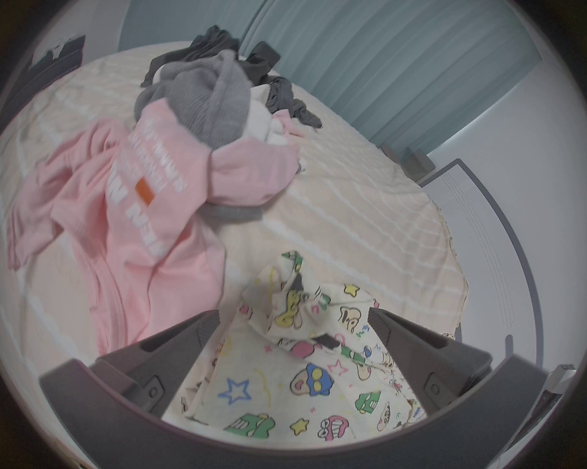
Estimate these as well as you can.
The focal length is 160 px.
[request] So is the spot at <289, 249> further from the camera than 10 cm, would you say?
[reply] Yes.
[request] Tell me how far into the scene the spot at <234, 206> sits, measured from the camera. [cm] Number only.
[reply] 14.3
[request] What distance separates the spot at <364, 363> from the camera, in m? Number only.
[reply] 0.153
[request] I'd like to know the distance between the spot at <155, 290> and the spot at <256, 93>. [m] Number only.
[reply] 0.245
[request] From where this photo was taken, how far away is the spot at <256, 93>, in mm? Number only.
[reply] 163
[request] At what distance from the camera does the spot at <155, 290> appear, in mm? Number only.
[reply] 94
